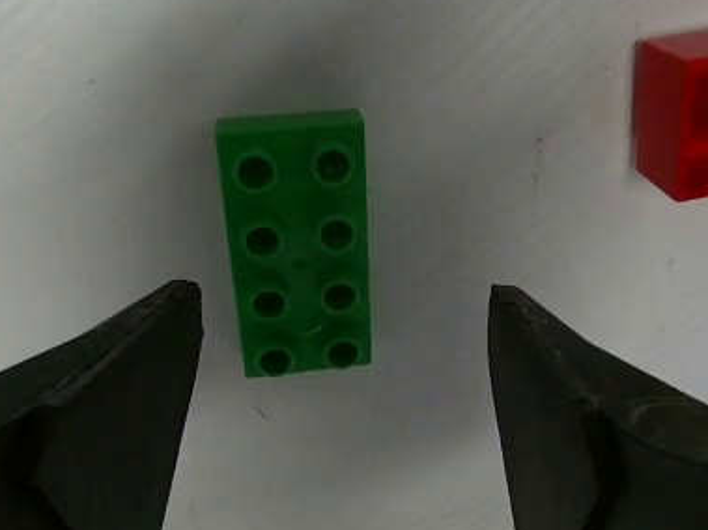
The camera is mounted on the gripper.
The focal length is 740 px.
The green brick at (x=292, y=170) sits 1.2 inches from the gripper's fingertips.
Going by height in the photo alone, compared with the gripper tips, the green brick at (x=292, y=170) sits higher.
